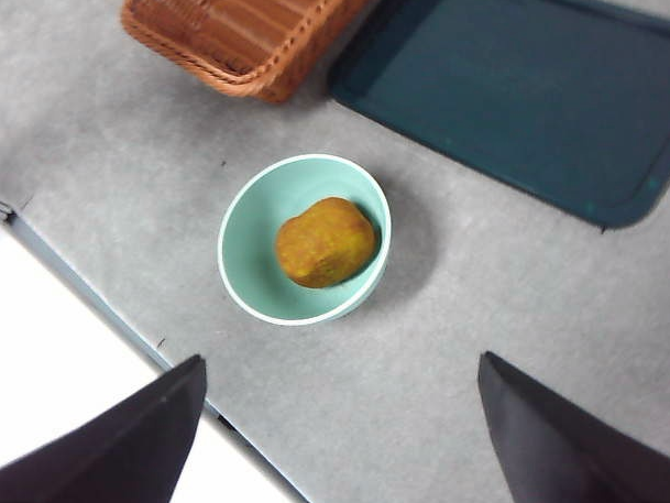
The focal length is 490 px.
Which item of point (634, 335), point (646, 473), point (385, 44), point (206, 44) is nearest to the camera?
point (646, 473)

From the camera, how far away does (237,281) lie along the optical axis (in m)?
0.340

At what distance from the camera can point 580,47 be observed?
1.207 feet

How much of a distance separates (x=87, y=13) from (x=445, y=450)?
1.911 feet

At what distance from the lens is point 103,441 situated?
82mm

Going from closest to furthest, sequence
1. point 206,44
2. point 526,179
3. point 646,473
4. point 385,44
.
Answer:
point 646,473
point 526,179
point 385,44
point 206,44

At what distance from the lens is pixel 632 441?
0.261ft

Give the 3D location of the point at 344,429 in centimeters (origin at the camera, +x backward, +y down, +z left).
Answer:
(-33.0, 11.9, -0.7)

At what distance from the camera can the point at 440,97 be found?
38.9 centimetres

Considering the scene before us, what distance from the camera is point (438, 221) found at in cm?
36.0

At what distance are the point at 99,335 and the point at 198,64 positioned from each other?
9.23 inches

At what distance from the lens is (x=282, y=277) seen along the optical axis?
37.1cm

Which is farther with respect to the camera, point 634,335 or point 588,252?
point 588,252

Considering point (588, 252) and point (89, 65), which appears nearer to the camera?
point (588, 252)

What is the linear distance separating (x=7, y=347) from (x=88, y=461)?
0.438 m

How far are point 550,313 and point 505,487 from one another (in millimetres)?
109

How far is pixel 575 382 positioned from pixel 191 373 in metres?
0.263

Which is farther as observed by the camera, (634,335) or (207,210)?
(207,210)

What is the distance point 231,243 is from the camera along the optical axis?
34.9cm

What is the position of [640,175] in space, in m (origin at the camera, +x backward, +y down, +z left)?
(-0.324, -0.050, -0.200)

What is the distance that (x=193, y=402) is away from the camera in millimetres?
113

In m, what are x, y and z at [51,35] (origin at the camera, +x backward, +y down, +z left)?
(-0.570, -0.246, 0.323)

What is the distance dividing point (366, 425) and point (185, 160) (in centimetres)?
28.0
